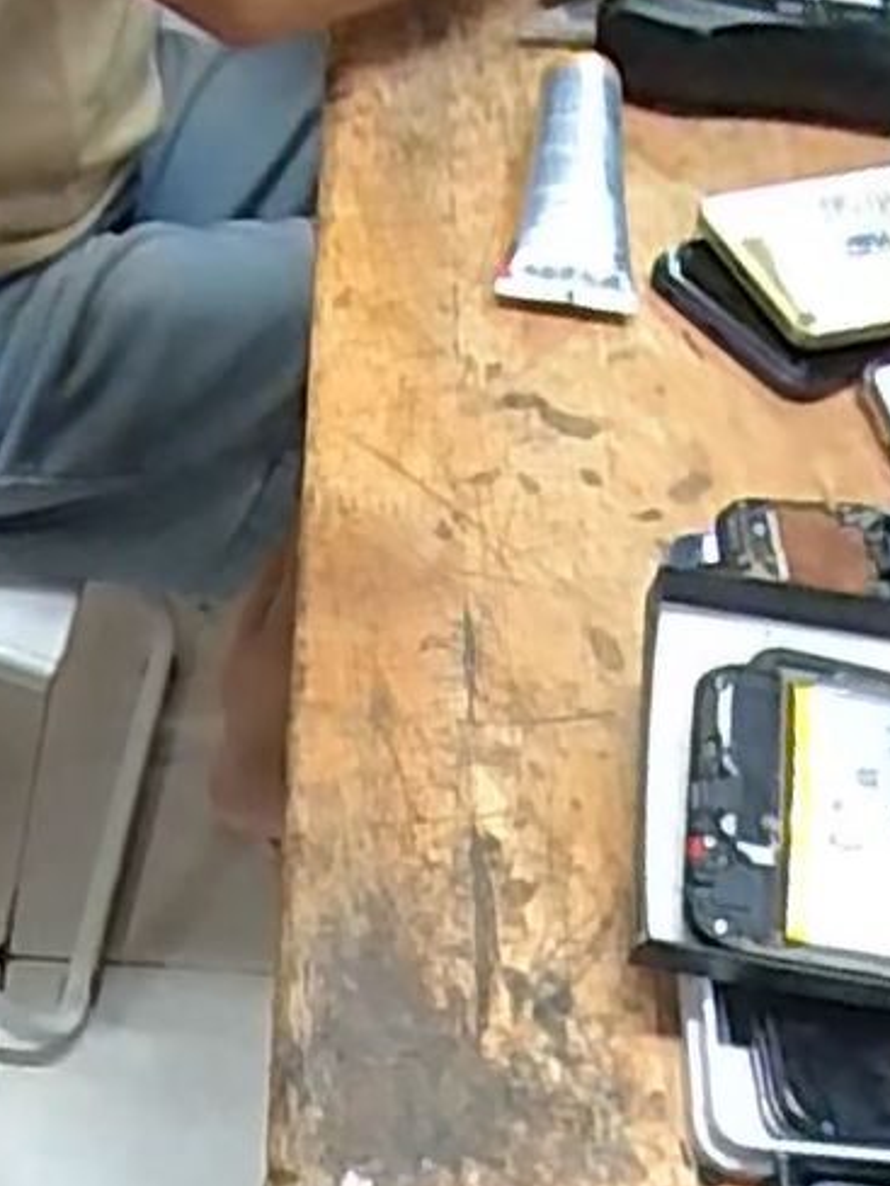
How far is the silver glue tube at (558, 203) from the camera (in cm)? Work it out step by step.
Edges: (594, 52), (553, 311)
Physical size ≈ 9.1 cm
Size in pixels = √((594 - 553)² + (311 - 52)²) = 262 px
Focal length ≈ 1580 px
Depth = focal length · physical size / size in pixels = 1580 · 9.1 / 262 = 54.9 cm
